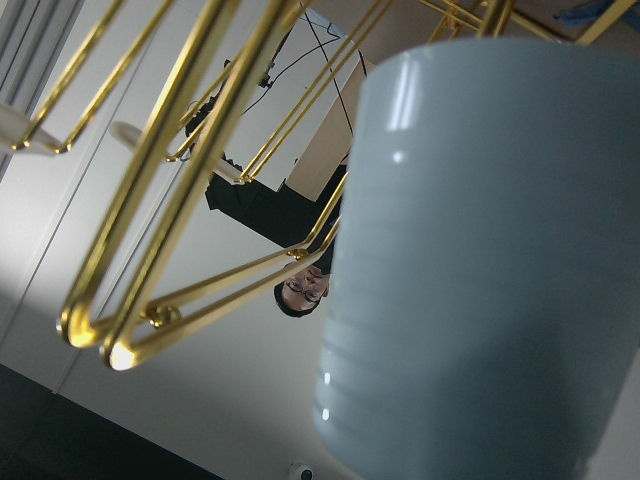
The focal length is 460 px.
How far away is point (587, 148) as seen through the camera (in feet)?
0.282

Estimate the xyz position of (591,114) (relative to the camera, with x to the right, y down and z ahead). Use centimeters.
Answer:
(5.0, -2.3, 8.5)

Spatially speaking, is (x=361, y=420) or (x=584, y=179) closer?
(x=584, y=179)

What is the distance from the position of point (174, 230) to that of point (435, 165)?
5.5 centimetres

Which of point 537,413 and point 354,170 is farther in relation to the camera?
point 354,170

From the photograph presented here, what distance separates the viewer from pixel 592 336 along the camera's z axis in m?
0.094

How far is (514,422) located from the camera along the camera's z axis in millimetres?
96

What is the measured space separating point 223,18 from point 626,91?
74 millimetres

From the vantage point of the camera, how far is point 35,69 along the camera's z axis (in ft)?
1.786

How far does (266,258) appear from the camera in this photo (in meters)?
0.216

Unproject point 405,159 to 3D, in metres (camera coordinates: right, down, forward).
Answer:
(0.019, -0.019, 0.105)

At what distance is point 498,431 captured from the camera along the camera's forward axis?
97mm

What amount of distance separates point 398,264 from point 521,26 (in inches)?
8.81

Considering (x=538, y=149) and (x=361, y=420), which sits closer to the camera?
(x=538, y=149)

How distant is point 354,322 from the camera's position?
11.9 centimetres

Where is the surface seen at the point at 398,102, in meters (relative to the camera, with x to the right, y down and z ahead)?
(0.018, -0.032, 0.108)

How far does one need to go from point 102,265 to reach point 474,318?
0.249ft

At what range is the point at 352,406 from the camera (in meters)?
0.120

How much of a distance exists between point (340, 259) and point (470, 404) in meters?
0.051

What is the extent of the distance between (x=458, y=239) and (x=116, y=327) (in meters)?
0.071

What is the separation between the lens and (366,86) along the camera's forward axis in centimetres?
12.3
